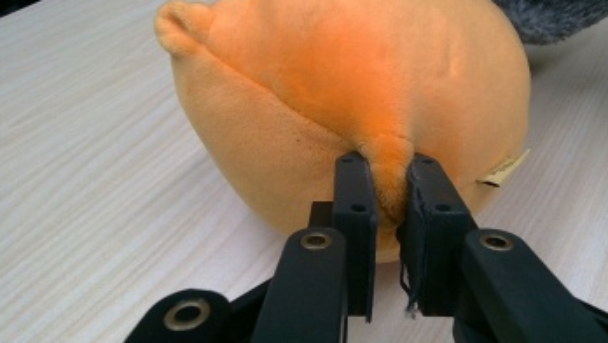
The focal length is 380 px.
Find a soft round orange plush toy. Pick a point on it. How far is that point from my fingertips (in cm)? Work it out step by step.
Where the fingertips would meet: at (383, 189), depth ≈ 11.4 cm
Soft round orange plush toy: at (352, 55), depth ≈ 12.3 cm
Ahead = object depth - fingertip depth = 12.3 - 11.4 = 0.9 cm
Right of the fingertips ≈ -0.9 cm
Down from the fingertips ≈ -4.3 cm
Total distance = √(ahead² + right² + down²) = √(0.9² + (-0.9)² + (-4.3)²) = 4.5 cm
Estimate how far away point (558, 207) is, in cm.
17.9
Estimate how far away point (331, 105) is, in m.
0.12
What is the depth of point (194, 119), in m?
0.14
